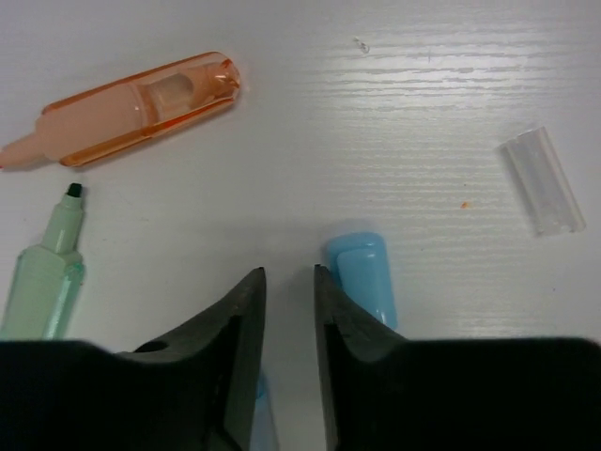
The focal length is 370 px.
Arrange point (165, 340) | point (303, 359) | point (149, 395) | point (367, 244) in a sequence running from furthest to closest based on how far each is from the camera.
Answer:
point (303, 359) → point (367, 244) → point (165, 340) → point (149, 395)

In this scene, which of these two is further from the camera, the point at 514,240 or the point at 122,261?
the point at 122,261

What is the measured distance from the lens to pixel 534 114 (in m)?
0.140

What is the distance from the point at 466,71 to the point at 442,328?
0.337ft

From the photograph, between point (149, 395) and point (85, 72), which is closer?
point (149, 395)

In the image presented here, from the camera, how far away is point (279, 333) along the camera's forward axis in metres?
0.163

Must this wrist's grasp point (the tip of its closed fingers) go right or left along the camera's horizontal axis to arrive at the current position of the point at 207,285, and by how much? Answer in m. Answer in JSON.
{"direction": "left", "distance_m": 0.037}

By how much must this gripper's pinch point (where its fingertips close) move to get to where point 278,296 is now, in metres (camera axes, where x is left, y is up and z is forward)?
(0.005, -0.010, 0.012)

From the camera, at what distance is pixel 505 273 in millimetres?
149

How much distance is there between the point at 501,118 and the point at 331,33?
7.4 cm

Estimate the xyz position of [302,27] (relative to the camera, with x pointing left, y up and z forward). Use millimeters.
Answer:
(0, 79, 145)

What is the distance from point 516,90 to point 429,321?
97 mm

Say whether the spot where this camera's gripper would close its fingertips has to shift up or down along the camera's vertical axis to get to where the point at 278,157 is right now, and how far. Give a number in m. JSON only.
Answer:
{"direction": "up", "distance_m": 0.048}

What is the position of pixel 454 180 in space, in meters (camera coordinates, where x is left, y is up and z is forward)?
(-0.060, 0.019, 0.146)

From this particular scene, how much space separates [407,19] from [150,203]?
12.9 centimetres

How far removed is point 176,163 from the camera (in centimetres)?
15.8

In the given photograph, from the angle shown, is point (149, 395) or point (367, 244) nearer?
point (149, 395)

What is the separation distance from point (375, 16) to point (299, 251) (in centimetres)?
9.7

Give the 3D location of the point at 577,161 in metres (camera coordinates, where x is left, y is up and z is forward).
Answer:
(-0.105, 0.026, 0.140)

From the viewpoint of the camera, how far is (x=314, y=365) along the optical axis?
0.537 feet

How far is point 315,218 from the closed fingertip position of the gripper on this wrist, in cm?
2.6

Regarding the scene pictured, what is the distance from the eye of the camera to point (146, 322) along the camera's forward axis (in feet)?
0.558

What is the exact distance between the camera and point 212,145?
0.156m

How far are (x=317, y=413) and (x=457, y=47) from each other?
16.3cm

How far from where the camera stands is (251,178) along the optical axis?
0.511ft

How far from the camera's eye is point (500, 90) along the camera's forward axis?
14.0cm

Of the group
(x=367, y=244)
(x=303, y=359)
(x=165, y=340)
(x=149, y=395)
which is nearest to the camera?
(x=149, y=395)
